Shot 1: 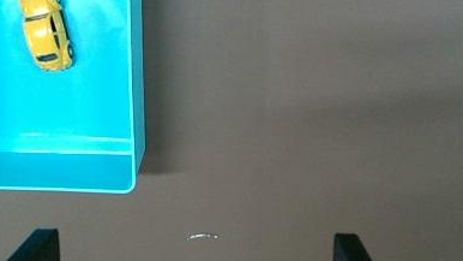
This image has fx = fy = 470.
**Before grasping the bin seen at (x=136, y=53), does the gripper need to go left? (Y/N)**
Y

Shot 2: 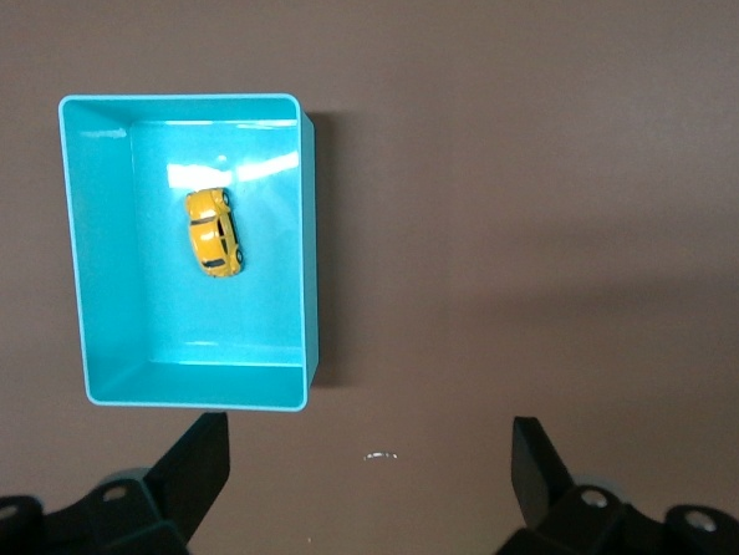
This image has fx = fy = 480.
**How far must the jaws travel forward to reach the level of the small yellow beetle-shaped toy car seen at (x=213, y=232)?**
roughly 15.3 inches

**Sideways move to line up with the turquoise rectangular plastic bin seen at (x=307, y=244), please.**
3.7 inches to the left

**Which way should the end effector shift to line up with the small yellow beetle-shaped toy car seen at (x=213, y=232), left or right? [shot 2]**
left

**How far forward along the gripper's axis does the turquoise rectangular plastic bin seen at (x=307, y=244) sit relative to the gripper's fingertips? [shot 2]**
roughly 14.5 inches

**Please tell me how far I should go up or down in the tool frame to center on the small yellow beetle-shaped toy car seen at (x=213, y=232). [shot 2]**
2.4 inches up

